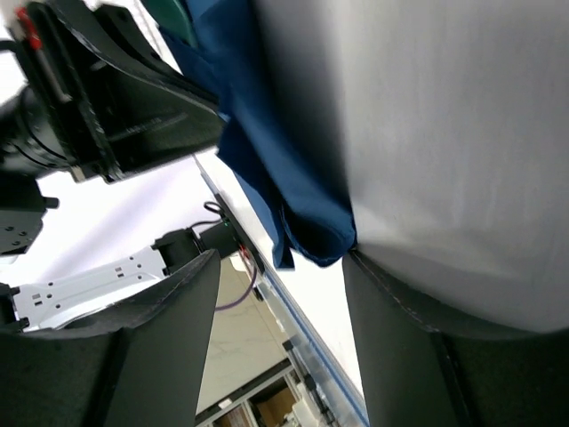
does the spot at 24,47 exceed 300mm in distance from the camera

no

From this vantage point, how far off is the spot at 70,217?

766mm

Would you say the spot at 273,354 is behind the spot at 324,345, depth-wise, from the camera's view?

yes

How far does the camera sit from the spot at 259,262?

546mm

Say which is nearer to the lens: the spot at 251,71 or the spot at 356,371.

the spot at 251,71

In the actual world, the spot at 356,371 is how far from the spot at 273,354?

2564mm

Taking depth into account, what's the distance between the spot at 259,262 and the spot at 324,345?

187mm

